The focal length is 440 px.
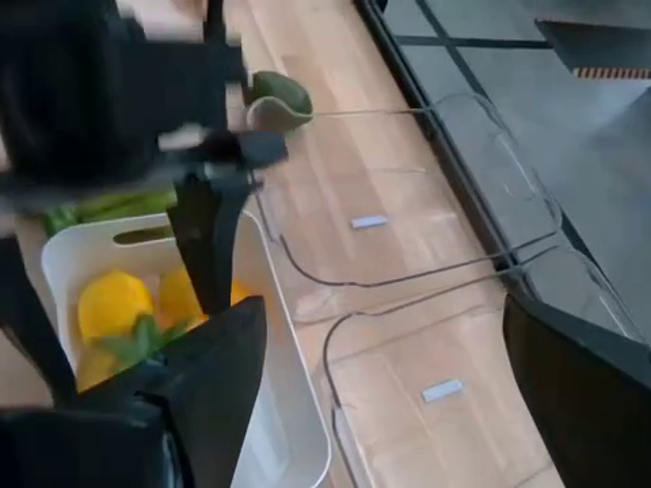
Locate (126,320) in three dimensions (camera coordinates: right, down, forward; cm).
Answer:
(-13.2, 5.1, 29.5)

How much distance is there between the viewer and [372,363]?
0.376m

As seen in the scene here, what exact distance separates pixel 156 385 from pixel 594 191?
237.6cm

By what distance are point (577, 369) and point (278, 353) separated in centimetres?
25.7

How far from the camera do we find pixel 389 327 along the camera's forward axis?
1.309 feet

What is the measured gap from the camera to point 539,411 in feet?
0.292

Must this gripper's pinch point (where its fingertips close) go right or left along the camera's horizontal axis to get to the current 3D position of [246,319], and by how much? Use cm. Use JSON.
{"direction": "left", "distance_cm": 3.0}

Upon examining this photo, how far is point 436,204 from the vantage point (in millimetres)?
493

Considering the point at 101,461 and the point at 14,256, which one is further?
the point at 14,256

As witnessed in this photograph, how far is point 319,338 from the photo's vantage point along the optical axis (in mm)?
375

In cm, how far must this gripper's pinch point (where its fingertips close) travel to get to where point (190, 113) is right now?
9.1

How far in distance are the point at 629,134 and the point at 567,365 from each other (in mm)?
2911

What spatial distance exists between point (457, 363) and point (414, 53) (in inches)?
83.16

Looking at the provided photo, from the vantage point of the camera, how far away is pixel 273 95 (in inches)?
17.60

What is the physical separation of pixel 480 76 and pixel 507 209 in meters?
2.045

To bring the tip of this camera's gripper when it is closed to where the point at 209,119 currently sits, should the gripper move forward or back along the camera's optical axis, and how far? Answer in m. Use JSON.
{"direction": "forward", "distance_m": 0.041}

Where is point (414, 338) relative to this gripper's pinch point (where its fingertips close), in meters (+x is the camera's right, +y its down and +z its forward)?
(0.068, 0.067, 0.291)

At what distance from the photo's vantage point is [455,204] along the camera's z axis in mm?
502

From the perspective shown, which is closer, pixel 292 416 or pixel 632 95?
pixel 292 416

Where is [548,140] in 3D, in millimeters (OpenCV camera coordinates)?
(1106, -514, 2139)

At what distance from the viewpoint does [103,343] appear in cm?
28.8

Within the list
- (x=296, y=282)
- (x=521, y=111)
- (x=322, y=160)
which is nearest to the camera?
(x=296, y=282)

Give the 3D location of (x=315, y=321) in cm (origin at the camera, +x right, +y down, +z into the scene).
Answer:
(-0.9, 6.7, 38.2)

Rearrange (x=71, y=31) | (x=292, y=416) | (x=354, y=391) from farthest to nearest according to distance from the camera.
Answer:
(x=354, y=391) → (x=292, y=416) → (x=71, y=31)

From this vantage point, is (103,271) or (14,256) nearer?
(14,256)

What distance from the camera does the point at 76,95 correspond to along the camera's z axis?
132 millimetres

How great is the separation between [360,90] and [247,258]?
320mm
